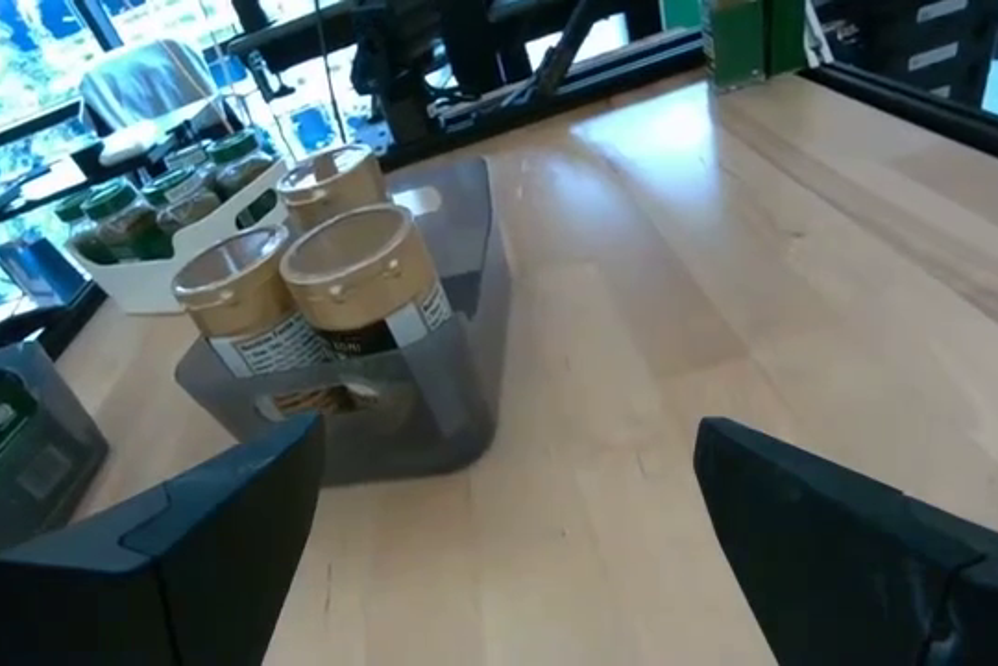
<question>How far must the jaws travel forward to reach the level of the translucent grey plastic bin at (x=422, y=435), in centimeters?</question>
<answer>13.9</answer>
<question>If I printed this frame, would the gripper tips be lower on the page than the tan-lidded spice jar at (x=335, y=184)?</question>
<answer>yes</answer>
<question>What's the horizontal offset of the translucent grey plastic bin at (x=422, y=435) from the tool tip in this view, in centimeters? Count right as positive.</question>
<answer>-2.6</answer>
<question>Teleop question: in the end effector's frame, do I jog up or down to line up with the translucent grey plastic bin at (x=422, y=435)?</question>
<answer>down</answer>
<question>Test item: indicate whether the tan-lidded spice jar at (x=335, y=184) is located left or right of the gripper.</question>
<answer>left</answer>
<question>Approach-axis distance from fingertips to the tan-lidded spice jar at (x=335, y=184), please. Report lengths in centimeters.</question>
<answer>22.4</answer>
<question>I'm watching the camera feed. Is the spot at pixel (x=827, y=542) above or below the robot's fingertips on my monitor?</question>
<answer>below</answer>
